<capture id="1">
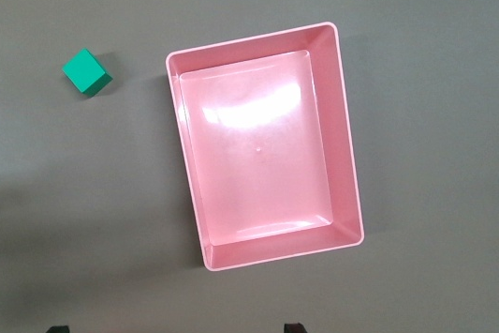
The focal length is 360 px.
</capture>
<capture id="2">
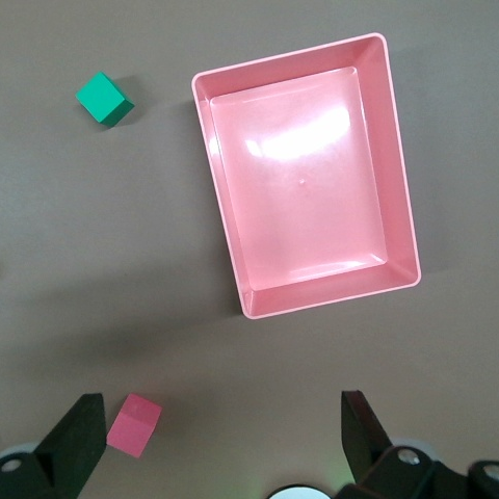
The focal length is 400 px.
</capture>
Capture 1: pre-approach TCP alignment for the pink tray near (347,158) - 22.7 cm right, 7.3 cm up
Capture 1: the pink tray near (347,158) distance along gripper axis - 37.2 cm
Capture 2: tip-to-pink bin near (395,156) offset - 20.0 cm right, 13.9 cm up, 36.6 cm forward
